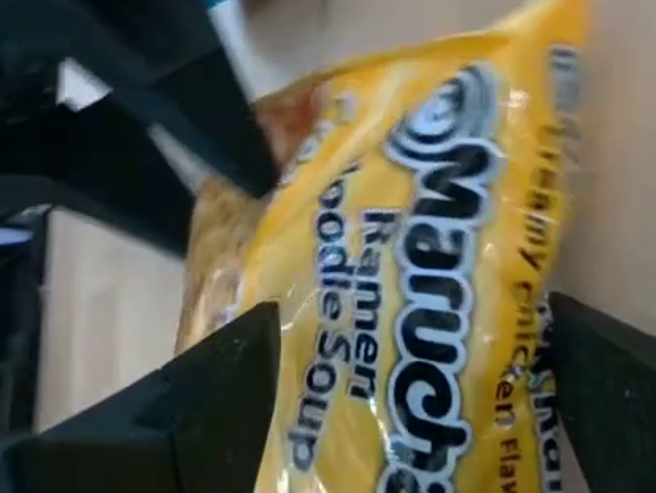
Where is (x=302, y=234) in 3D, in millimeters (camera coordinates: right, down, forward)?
(-5, -3, 111)

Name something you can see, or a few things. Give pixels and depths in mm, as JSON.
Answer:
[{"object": "yellow packet", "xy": [405, 256], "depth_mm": 95}]

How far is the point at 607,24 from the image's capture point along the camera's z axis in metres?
0.107

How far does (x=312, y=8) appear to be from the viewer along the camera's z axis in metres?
0.176

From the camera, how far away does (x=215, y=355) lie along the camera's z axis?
78 mm

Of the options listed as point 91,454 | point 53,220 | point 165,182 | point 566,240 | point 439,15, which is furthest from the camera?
point 53,220

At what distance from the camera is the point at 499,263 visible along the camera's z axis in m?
0.086

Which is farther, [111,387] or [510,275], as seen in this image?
[111,387]

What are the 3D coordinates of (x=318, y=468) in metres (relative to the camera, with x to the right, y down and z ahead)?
(-0.002, 0.042, 0.100)

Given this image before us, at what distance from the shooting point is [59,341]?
0.941ft

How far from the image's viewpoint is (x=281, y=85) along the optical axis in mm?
181

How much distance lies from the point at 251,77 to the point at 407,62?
0.099 meters

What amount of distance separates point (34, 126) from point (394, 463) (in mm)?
145

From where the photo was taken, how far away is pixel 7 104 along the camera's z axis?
0.162 metres

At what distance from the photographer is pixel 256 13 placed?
19.8 centimetres

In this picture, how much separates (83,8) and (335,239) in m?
0.072

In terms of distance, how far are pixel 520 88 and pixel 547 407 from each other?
0.189 feet

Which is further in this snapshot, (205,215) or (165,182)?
(165,182)
